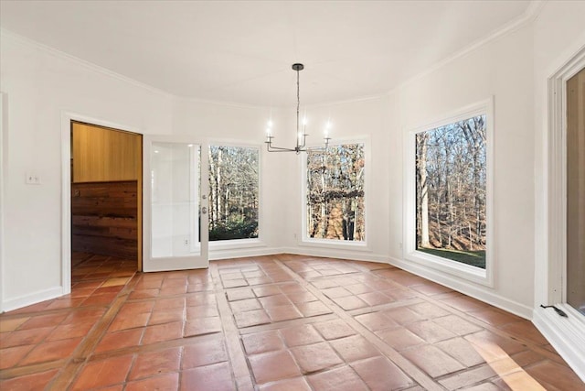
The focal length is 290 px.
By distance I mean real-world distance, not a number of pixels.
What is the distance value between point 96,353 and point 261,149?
375 centimetres

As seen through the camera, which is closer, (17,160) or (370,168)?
(17,160)

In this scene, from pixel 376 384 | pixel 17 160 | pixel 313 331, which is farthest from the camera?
pixel 17 160

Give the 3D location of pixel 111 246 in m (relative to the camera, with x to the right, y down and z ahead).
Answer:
(-3.09, 0.87, 4.98)

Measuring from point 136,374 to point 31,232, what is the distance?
6.98 ft

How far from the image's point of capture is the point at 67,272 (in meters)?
3.21

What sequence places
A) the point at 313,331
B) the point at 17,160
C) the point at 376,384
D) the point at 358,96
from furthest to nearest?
the point at 358,96
the point at 17,160
the point at 313,331
the point at 376,384

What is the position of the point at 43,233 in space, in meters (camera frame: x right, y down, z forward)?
(-2.57, 0.39, 3.02)

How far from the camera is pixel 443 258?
11.9ft

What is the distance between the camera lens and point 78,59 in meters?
3.25

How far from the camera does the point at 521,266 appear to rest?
8.54ft

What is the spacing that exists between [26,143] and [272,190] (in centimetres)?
328

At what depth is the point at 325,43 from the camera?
2928 millimetres

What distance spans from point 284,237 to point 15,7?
14.0ft

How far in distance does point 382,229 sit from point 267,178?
211 centimetres

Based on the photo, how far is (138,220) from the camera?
167 inches

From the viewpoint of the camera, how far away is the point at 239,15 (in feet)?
8.06

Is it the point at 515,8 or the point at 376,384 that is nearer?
the point at 376,384

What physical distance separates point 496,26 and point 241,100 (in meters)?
3.38

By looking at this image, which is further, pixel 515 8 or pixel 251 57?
pixel 251 57

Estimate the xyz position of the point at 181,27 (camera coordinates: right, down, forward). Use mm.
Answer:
(-1003, -1519, 2641)

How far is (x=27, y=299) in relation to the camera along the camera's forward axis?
2863 millimetres

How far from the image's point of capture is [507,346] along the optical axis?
208cm
